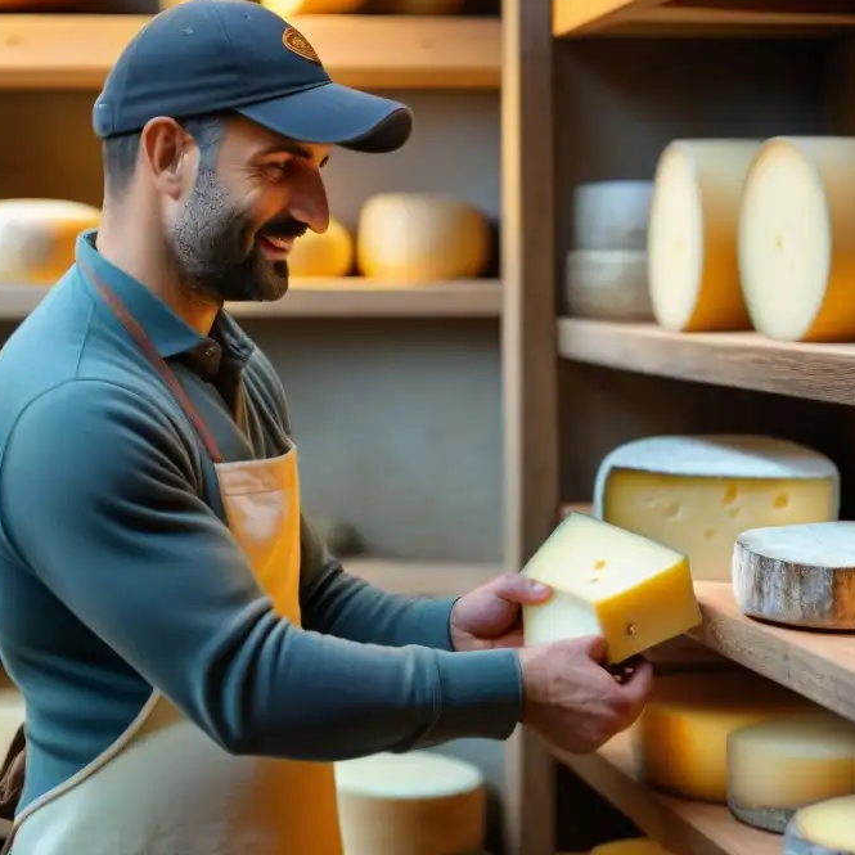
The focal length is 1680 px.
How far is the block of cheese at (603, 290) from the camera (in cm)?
248.4
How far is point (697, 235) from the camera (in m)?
2.248
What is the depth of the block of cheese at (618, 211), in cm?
247.9
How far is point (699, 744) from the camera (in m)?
2.234
